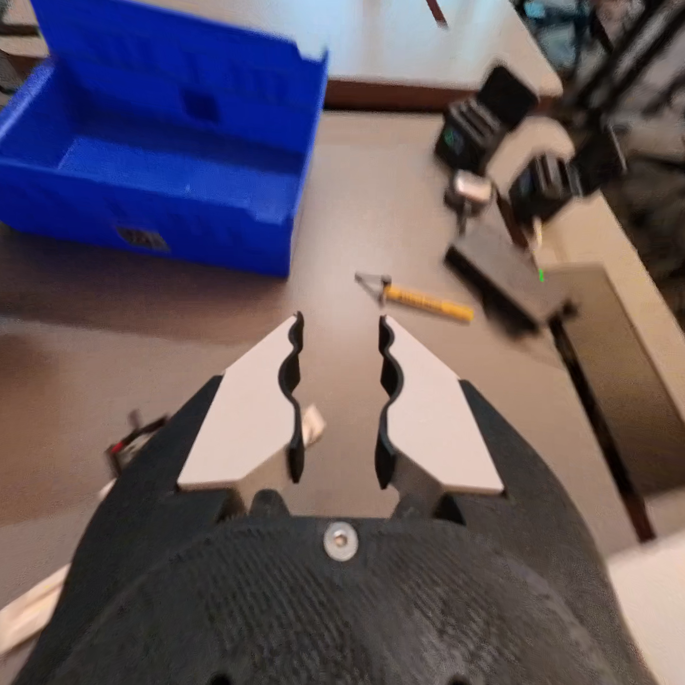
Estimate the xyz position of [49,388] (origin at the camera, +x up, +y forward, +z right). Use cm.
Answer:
(-3.8, 23.8, -24.3)

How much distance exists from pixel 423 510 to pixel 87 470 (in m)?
0.28

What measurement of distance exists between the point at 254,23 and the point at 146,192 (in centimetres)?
40.2

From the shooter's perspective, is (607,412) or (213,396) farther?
(607,412)

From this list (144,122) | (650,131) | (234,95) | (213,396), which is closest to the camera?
(213,396)

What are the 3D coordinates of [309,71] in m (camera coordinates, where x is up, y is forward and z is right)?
(0.278, 0.295, -0.034)

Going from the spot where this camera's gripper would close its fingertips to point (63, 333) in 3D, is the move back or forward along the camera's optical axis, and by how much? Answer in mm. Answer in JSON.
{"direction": "forward", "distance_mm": 102}

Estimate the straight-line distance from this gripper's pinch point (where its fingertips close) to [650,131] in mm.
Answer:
2869

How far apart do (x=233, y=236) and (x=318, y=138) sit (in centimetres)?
24.0

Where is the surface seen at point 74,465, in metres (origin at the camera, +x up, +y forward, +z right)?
(-0.095, 0.221, -0.206)

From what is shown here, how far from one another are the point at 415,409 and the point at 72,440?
0.923 ft

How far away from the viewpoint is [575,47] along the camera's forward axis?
186.5 cm

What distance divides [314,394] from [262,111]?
32.7cm

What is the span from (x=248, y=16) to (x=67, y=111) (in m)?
0.28

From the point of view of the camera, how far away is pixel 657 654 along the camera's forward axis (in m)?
0.23

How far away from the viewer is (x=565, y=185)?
34.3cm

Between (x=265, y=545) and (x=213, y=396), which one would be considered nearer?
(x=265, y=545)

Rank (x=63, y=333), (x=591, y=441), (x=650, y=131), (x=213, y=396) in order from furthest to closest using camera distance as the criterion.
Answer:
(x=650, y=131)
(x=591, y=441)
(x=63, y=333)
(x=213, y=396)

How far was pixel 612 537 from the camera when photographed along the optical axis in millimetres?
256

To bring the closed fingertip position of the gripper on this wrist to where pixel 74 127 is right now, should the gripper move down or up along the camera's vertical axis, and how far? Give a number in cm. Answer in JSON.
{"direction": "up", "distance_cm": 22.9}

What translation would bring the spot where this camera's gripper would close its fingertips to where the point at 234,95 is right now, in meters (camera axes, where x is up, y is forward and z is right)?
(0.260, 0.166, -0.119)

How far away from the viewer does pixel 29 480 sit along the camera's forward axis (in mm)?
214

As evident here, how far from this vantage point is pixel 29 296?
26.2 cm

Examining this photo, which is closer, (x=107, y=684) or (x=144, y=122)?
(x=107, y=684)

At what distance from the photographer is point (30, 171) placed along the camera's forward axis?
19.4 centimetres

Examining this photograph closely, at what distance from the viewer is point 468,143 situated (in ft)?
1.19

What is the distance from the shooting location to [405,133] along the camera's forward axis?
1.348ft
